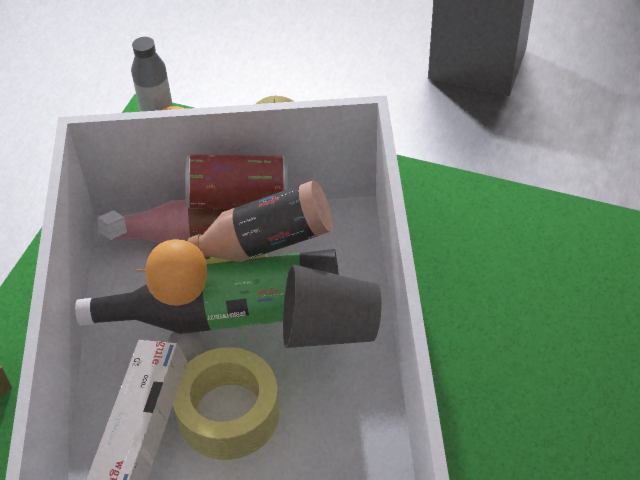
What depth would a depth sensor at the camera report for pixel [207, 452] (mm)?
1100
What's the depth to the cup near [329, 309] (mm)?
1036
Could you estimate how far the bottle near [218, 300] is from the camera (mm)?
1115
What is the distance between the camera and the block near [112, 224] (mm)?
1237
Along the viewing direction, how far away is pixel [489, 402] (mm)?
1146
